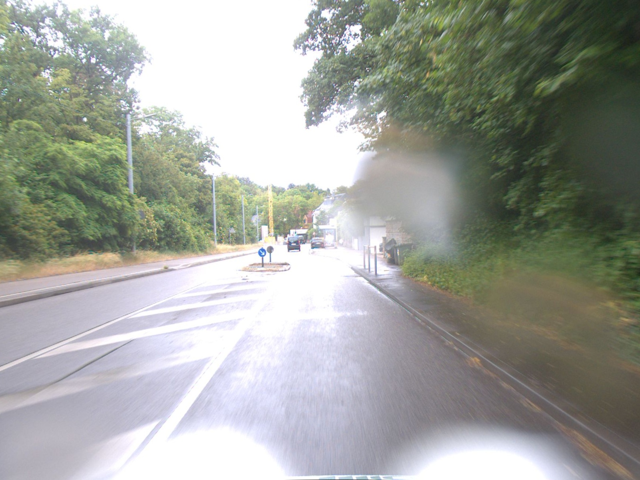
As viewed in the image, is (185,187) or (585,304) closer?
(585,304)

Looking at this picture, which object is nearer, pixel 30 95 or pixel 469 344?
pixel 469 344

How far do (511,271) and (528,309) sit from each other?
207 cm

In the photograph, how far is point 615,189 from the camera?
931 cm

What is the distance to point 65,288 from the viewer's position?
18.5 metres

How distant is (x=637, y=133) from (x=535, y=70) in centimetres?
163

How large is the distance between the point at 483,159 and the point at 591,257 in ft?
23.2

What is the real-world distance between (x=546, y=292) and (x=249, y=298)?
28.7 ft

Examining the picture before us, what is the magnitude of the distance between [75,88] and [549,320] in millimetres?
45124

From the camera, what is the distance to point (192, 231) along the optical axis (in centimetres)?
5699

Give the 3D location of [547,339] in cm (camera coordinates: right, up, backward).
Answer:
(305, -127, -859)

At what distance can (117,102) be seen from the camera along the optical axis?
48.8 m

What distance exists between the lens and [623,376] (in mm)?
6437

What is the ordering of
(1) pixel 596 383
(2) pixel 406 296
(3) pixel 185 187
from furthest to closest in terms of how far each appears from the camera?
(3) pixel 185 187 > (2) pixel 406 296 > (1) pixel 596 383

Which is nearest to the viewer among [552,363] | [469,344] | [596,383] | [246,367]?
[596,383]

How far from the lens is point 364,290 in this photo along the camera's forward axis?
19.3 metres

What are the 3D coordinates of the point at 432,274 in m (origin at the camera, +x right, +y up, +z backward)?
(3.21, -0.93, -18.33)

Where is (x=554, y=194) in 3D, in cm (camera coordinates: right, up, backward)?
(390, 73, -1066)

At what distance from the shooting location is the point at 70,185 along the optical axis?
33333mm

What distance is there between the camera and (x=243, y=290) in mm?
19180

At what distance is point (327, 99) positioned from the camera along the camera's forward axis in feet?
99.0

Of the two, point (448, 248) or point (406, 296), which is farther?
point (448, 248)

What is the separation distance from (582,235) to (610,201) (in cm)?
112
